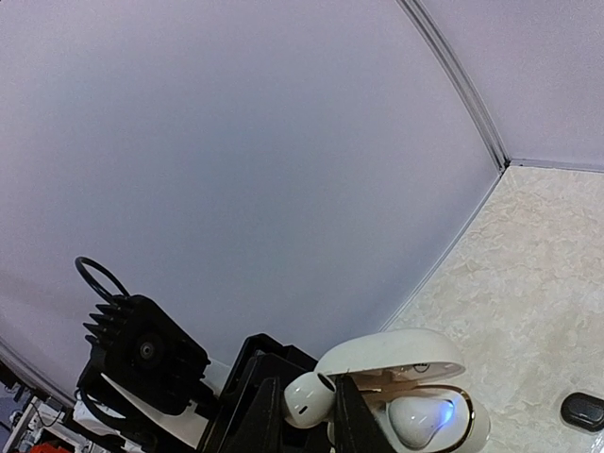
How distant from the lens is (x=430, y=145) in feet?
1.995

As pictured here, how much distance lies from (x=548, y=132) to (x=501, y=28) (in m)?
0.236

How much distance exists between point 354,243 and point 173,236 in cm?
31.0

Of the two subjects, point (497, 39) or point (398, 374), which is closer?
point (398, 374)

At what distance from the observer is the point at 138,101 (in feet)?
1.347

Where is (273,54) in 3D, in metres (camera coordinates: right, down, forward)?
(-0.049, -0.276, 0.470)

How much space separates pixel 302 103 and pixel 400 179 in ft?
0.772

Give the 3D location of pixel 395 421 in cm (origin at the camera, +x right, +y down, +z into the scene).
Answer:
(2.6, 5.6, 7.7)

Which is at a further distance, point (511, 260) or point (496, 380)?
point (511, 260)

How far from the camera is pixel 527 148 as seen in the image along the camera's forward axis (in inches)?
23.43

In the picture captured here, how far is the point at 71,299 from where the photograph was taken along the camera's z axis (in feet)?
1.371

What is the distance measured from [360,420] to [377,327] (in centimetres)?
59.5

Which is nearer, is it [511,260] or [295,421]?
[295,421]

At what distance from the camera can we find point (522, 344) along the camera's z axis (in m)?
0.360

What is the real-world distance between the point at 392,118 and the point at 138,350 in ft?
1.869

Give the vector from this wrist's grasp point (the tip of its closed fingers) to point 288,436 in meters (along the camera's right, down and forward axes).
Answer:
(-0.009, 0.060, 0.053)

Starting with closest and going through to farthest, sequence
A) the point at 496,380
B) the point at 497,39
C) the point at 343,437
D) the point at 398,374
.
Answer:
the point at 343,437
the point at 398,374
the point at 496,380
the point at 497,39

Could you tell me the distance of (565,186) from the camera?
1.551ft

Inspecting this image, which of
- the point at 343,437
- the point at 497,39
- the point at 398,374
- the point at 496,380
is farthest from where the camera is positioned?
the point at 497,39

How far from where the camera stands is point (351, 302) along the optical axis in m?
0.590

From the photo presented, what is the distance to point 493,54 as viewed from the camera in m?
0.490

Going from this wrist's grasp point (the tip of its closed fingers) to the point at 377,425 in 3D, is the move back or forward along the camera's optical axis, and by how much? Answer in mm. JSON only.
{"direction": "back", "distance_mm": 29}

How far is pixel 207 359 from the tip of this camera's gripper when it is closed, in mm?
63

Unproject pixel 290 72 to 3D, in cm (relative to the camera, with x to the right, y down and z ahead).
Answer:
(-2.2, -24.9, 48.5)

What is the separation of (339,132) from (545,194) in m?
0.422

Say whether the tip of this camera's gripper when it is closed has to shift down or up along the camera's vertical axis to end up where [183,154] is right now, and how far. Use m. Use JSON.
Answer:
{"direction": "up", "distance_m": 0.158}

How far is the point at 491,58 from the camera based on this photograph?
50.1 centimetres
